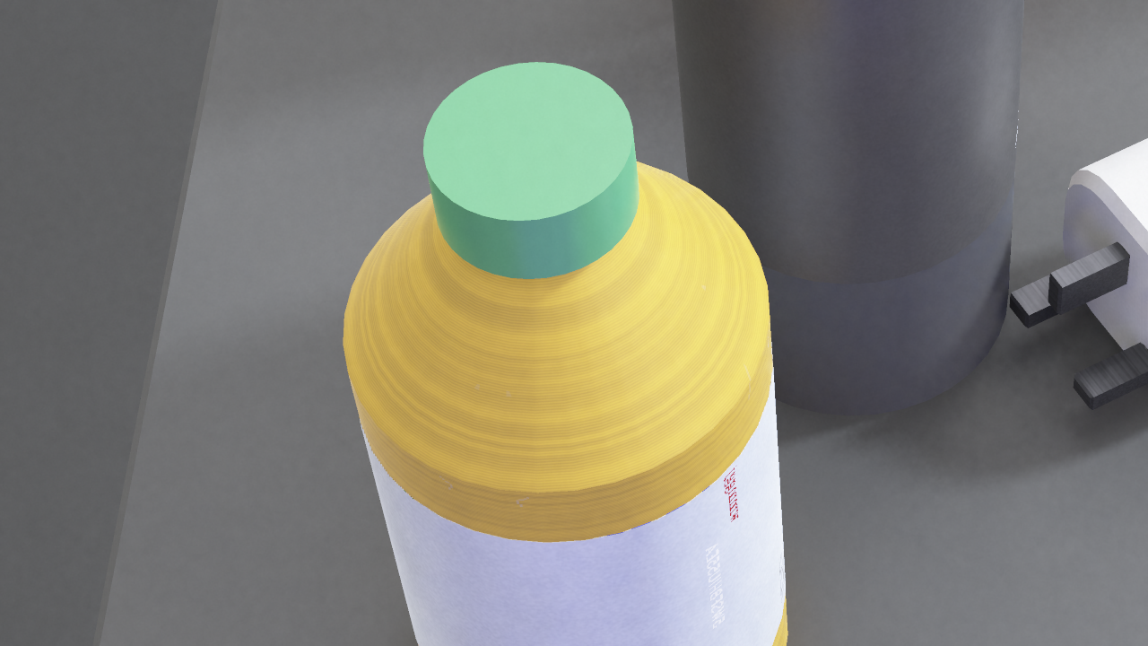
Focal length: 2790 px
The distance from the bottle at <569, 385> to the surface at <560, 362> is 0.004m.
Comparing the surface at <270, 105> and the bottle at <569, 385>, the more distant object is the surface at <270, 105>.
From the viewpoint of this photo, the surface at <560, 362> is 0.403m away.
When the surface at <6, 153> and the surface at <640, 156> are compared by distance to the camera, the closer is the surface at <640, 156>.
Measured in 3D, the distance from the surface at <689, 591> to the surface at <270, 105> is 0.191m.
